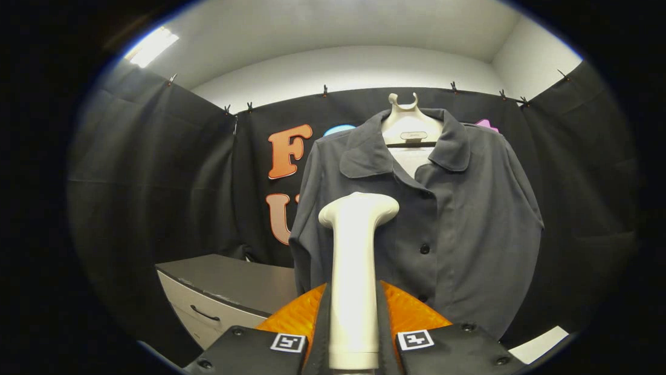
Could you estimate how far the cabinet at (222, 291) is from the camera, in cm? Around 35.2 cm.
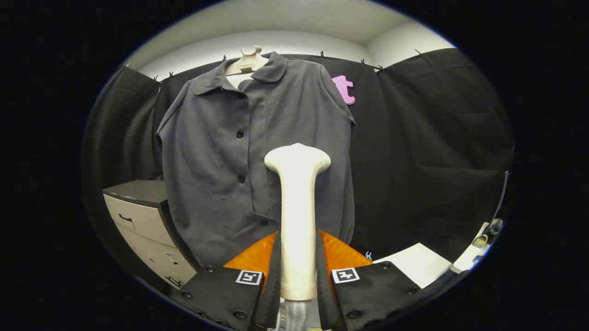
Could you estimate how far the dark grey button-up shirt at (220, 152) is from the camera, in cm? Around 26.8 cm.
